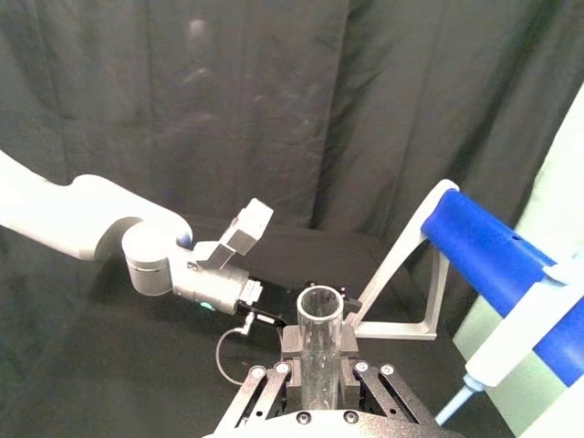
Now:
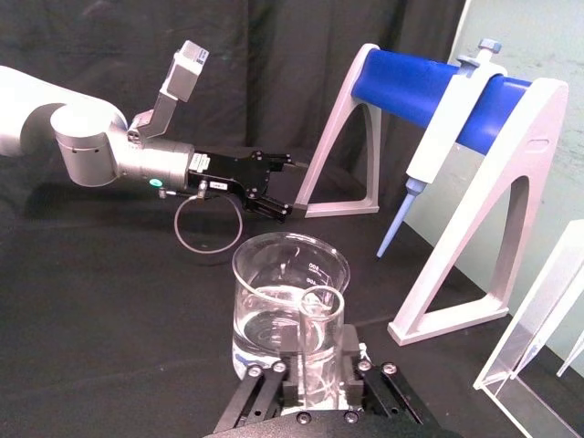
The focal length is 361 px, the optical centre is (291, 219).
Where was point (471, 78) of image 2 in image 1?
[556, 294]
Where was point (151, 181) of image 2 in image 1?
[202, 303]
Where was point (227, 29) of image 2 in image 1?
[308, 122]
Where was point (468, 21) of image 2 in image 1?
[571, 132]
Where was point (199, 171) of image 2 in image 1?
[248, 302]
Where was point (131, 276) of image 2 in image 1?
[168, 392]
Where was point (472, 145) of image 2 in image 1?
[551, 363]
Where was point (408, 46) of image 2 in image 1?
[496, 149]
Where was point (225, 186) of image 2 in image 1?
[272, 321]
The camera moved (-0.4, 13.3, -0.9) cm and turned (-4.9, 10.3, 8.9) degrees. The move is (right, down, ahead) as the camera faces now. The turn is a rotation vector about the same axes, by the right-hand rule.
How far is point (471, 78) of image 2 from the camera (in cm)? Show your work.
In image 1: (556, 294)
Lens distortion: small
Corrected for the turn = (556, 294) rotated by (4.9, -10.3, -8.9) degrees = (470, 224)
Disparity in y = 224 - 78 = 146 px
Pixels from centre = 224 - 219 = 5 px
Depth = (focal length · move down - pixels from centre · move ahead) / disparity = (361 · 13.3 - 5 · (-0.9)) / 146 = (4801.3 - (-4.5)) / 146 = 4805.8 / 146 = 32.9 cm
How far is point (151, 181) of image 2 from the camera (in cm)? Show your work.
In image 1: (202, 303)
Lens distortion: small
Corrected for the turn = (202, 303) rotated by (4.9, -10.3, -8.9) degrees = (144, 293)
Disparity in y = 293 - 181 = 112 px
Pixels from centre = 293 - 219 = 74 px
Depth = (focal length · move down - pixels from centre · move ahead) / disparity = (361 · 13.3 - 74 · (-0.9)) / 112 = (4801.3 - (-66.6)) / 112 = 4867.9 / 112 = 43.5 cm
